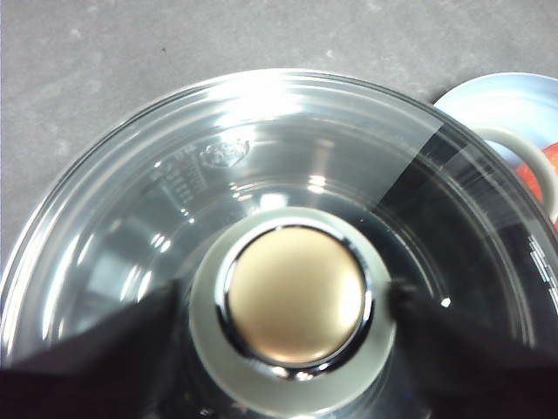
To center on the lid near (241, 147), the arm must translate left.
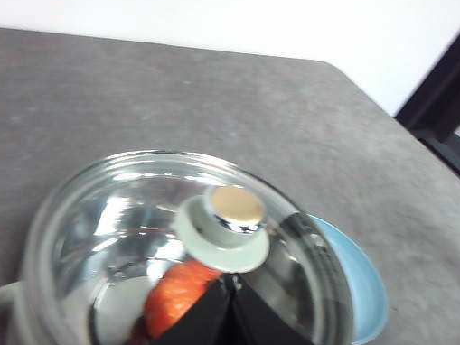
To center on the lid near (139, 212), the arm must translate left.
